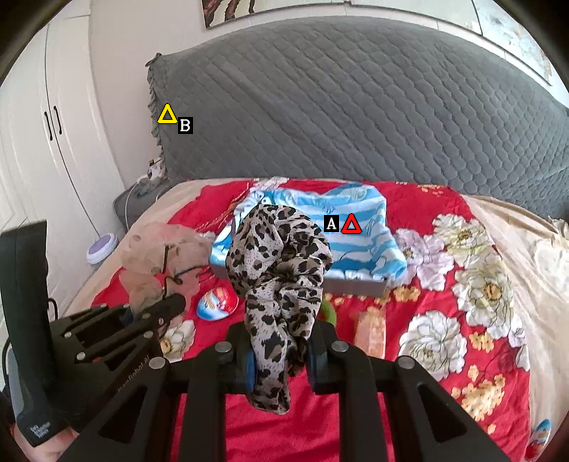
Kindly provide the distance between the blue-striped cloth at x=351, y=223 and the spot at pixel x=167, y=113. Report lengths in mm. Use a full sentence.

A string stretched from the blue-striped cloth at x=351, y=223 to the spot at pixel x=167, y=113 would measure 806 millimetres.

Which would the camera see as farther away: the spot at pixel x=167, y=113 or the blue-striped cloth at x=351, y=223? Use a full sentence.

Of the two, the spot at pixel x=167, y=113 and the blue-striped cloth at x=351, y=223, the farther is the spot at pixel x=167, y=113.

